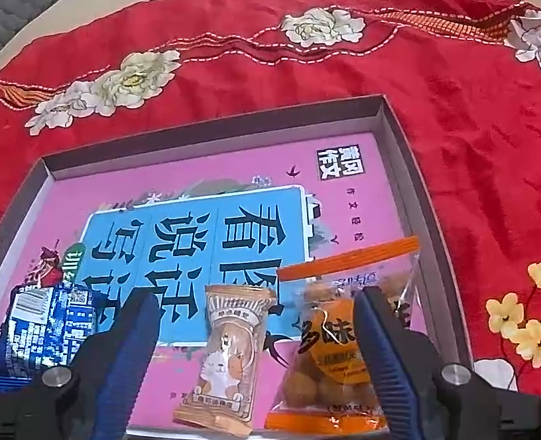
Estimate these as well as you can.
### what depth is the surface at [506, 286] at
I need it in centimetres. No need to be exact. Answer in JSON.
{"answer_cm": 19}

### depth of the tan cat-print bar at [227, 358]
I need it in centimetres. No need to be exact. Answer in JSON.
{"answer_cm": 18}

### What's the camera depth reading for the surface at [314, 439]? I need it in centimetres. No need to be exact. Answer in JSON.
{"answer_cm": 14}

